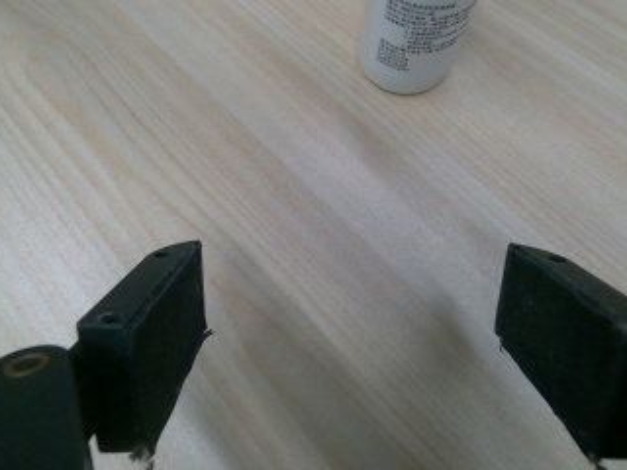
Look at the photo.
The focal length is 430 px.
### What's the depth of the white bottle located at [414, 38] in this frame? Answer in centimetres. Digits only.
11.5

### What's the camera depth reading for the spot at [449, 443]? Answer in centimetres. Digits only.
10.8

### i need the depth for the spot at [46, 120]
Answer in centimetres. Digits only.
13.6

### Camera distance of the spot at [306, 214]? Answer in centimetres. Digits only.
12.6

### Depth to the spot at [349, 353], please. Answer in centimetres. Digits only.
11.5

